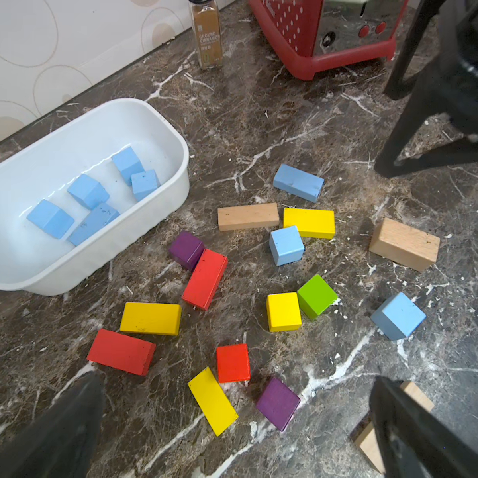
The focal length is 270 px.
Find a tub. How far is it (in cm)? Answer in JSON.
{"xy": [89, 260], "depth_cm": 28.9}
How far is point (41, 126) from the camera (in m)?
0.436
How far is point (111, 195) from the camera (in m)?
0.367
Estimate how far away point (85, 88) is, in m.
0.502
